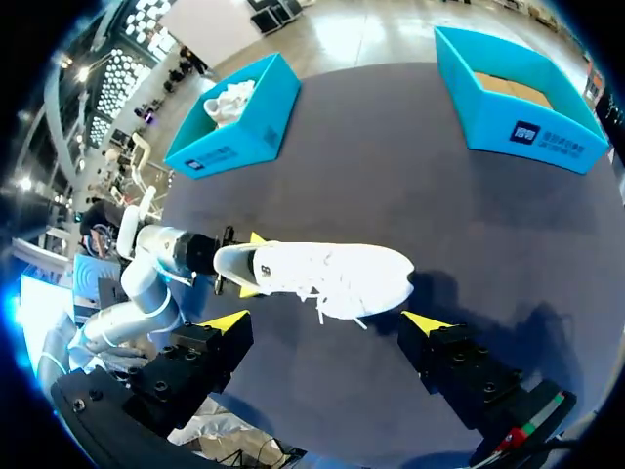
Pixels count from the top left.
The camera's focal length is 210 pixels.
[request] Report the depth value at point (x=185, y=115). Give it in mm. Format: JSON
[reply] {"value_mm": 2877}
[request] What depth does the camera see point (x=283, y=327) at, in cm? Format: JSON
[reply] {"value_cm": 34}
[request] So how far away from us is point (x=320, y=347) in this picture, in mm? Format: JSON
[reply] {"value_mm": 310}
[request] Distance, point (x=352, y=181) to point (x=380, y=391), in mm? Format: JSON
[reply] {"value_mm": 365}
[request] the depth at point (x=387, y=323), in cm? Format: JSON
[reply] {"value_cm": 28}
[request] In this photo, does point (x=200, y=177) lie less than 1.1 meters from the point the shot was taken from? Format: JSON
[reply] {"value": true}
